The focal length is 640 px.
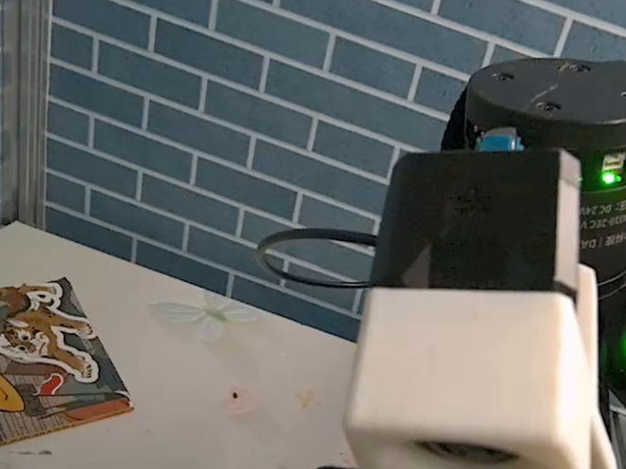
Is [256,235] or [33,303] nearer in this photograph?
[33,303]

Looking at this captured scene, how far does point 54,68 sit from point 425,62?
408 mm

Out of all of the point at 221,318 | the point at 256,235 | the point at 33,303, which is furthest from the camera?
the point at 256,235

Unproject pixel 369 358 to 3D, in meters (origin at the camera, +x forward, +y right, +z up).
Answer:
(0.080, 0.008, -0.015)

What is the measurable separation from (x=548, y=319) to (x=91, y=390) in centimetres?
54.3

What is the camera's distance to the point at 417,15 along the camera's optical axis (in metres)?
0.628

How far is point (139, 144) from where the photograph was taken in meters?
0.765

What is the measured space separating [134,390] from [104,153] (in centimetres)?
30.0

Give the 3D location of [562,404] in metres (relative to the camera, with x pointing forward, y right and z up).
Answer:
(0.070, 0.029, -0.019)

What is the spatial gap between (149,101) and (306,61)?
18.4 cm

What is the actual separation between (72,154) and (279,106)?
0.256 metres

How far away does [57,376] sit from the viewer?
56.9 cm

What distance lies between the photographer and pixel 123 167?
781mm

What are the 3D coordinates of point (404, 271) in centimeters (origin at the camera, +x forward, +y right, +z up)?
(8.7, 1.3, -0.5)

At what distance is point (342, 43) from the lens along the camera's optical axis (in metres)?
0.659

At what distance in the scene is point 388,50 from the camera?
0.647 metres

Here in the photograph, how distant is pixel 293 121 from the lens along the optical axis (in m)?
0.703

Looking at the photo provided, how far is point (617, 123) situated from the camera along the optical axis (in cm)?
15.0

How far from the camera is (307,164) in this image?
2.340ft

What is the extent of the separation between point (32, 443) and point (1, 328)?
12.5 cm

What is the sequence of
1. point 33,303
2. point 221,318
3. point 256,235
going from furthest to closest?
point 256,235 → point 221,318 → point 33,303
